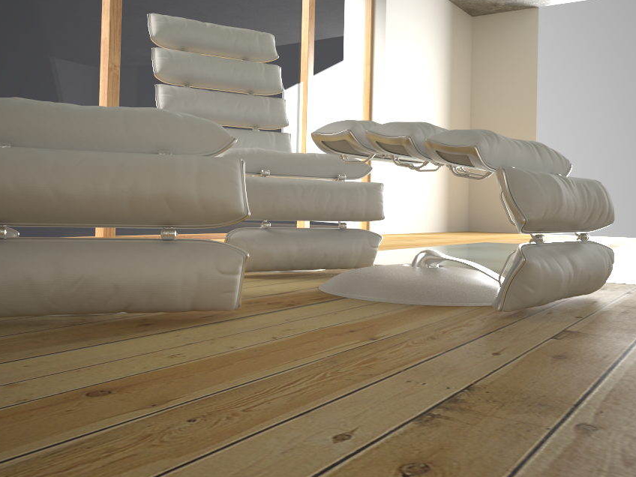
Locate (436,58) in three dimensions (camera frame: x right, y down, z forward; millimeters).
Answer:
(1203, -1829, 6707)

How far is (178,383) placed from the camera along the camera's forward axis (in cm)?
78

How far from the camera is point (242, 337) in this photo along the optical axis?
1.07 meters

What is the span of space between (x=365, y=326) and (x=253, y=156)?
0.96m

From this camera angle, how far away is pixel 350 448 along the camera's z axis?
1.94 feet

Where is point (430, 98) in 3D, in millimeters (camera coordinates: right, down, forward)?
(1133, -1405, 6634)

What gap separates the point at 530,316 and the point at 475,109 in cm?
650

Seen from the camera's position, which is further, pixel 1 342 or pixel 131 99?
pixel 131 99

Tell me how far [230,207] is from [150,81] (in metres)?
2.80

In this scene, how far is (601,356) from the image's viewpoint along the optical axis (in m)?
1.01

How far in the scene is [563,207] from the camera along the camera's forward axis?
54.7 inches

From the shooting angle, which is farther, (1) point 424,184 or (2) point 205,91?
(1) point 424,184

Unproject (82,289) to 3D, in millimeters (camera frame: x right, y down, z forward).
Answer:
(-393, 84, 1105)

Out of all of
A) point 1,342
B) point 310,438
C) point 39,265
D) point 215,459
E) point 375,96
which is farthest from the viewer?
point 375,96

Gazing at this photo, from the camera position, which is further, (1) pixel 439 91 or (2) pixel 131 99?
(1) pixel 439 91

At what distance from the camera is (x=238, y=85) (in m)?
2.68

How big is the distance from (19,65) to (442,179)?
474 centimetres

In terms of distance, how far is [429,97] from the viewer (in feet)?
21.7

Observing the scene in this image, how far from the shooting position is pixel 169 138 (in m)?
1.26

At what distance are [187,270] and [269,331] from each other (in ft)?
0.60

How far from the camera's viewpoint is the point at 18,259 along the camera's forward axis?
107cm

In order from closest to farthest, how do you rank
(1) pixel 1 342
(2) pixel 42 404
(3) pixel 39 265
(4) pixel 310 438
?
(4) pixel 310 438, (2) pixel 42 404, (1) pixel 1 342, (3) pixel 39 265

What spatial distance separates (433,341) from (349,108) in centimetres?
470
